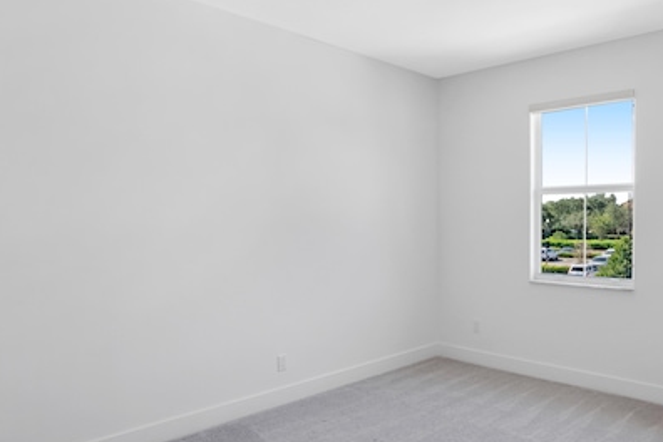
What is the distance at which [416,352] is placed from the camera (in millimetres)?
4880

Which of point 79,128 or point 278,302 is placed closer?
point 79,128

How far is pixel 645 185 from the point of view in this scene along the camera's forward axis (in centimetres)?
363

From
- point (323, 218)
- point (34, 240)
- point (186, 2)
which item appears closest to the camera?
point (34, 240)

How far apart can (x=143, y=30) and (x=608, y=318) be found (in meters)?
3.80

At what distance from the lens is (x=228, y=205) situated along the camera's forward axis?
3.64m

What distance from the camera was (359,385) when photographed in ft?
13.9

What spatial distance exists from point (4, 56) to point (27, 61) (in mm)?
98

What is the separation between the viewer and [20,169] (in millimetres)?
2886

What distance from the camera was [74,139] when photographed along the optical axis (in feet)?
10.0

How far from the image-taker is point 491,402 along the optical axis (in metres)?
3.73

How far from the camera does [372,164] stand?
14.9 ft

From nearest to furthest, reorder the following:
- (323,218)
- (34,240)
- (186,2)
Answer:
1. (34,240)
2. (186,2)
3. (323,218)

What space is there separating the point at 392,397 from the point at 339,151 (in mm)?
1985

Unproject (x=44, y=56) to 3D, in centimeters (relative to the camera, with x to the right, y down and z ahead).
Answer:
(-148, -86, 296)

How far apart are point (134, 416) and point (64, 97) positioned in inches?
72.6

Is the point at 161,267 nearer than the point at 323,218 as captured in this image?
Yes

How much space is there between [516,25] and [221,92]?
6.91 ft

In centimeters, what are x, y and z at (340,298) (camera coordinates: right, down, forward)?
(9, 64, 430)

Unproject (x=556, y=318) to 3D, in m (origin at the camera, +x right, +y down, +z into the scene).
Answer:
(1.88, 0.82, 4.15)

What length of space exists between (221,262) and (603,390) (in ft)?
9.95

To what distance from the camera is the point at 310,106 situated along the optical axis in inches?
161

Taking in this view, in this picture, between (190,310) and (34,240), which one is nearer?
(34,240)
